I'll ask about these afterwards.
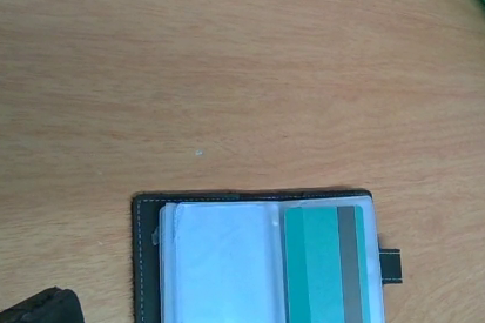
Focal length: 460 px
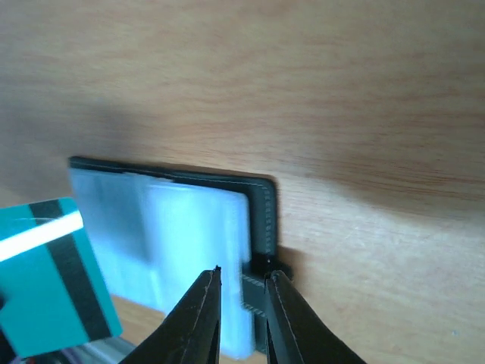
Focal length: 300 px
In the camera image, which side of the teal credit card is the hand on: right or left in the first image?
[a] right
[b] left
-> b
